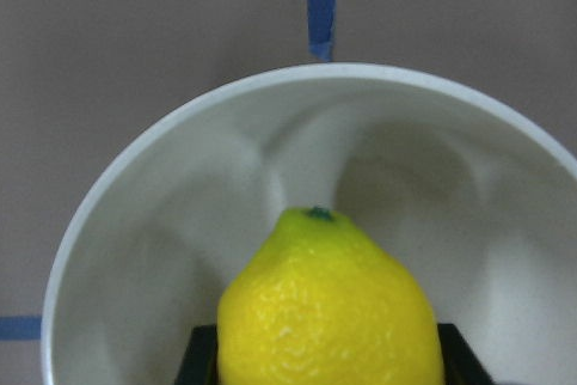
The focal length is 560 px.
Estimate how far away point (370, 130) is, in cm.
18.7
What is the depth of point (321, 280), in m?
0.13
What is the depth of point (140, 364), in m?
0.17
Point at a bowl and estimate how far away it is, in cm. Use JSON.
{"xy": [520, 251], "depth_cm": 18.2}
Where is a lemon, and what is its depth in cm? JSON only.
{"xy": [331, 349], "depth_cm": 12.5}
